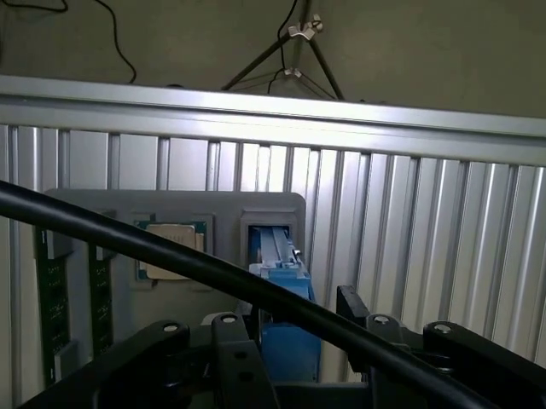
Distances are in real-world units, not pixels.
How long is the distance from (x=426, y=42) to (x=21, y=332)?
1.29 meters

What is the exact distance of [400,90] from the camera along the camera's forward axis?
1115 millimetres

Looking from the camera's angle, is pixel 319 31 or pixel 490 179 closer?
pixel 490 179

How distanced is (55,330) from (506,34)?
1.45m

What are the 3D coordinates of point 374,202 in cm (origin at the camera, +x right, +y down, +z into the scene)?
(8.2, -0.5, 27.1)

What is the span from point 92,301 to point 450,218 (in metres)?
0.28

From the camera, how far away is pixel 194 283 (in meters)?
0.26

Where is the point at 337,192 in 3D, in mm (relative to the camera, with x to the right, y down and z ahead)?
(52, -13, 270)

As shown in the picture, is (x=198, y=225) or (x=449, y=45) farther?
(x=449, y=45)

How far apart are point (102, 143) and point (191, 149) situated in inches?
2.75

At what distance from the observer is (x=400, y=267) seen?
0.28 m

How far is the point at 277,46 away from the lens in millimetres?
762

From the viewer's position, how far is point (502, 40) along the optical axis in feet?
3.66

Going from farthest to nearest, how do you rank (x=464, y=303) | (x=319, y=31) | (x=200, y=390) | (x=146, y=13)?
(x=146, y=13), (x=319, y=31), (x=464, y=303), (x=200, y=390)

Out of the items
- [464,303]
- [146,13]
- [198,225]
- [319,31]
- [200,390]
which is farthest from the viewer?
[146,13]

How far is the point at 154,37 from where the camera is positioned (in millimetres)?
1072

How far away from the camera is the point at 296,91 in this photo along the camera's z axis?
1042mm

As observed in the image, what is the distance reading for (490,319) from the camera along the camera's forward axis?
11.08 inches

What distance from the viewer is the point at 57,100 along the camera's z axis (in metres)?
0.26

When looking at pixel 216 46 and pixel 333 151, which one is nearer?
pixel 333 151

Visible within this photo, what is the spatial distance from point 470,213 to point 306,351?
0.744ft

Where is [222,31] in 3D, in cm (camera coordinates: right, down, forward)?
(-16.3, -57.0, 107.7)

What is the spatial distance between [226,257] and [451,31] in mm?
1235
